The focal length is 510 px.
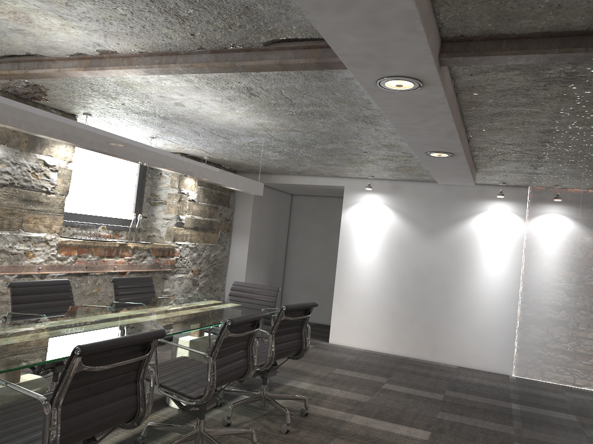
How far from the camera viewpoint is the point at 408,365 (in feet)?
19.0

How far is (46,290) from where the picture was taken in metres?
3.35

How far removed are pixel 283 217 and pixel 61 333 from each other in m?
5.80

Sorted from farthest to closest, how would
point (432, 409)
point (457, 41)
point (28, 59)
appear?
point (432, 409)
point (28, 59)
point (457, 41)

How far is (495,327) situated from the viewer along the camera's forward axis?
19.3ft

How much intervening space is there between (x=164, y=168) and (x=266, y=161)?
112 inches

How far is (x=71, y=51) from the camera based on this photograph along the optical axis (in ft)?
9.04

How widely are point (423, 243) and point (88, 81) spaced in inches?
168

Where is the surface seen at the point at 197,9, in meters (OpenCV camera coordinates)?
(-0.40, -0.86, 2.07)

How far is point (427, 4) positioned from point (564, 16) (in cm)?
51

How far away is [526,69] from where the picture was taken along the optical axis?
2349 mm

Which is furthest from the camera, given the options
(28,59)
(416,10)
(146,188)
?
(146,188)

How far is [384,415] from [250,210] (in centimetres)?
383

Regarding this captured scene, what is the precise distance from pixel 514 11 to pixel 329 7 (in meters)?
0.69

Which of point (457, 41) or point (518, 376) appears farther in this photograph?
point (518, 376)

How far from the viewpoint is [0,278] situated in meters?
3.92

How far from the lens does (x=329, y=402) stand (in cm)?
413

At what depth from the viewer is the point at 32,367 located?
3098 mm

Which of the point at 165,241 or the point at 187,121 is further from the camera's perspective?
the point at 165,241

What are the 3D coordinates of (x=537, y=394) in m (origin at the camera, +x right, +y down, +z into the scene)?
(1.23, 0.88, 2.61)

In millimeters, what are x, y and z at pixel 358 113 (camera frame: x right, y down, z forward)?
(414, -722, 3416)

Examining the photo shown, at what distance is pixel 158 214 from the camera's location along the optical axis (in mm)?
6043

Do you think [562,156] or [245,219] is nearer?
[562,156]
